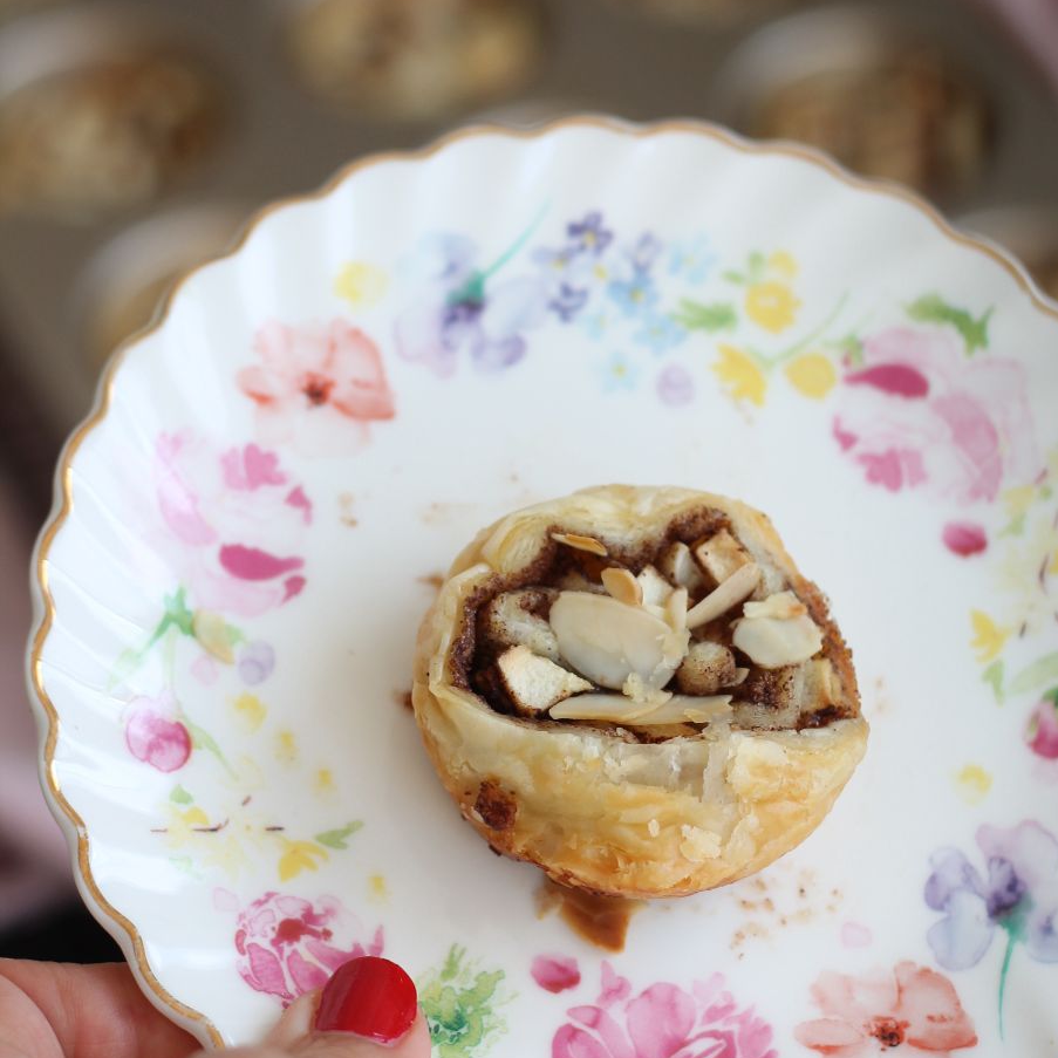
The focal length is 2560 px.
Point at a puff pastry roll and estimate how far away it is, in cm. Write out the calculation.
Position in the image: (637, 690)
Endpoints: (424, 620), (855, 764)
Size in pixels = √((855 − 424)² + (764 − 620)²) = 454 px
Physical size ≈ 6.4 cm
Depth = focal length × physical size / size in pixels = 2560 × 6.4 / 454 = 36.1 cm
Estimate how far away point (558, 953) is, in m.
0.351
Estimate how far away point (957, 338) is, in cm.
39.3
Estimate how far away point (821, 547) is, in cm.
38.4
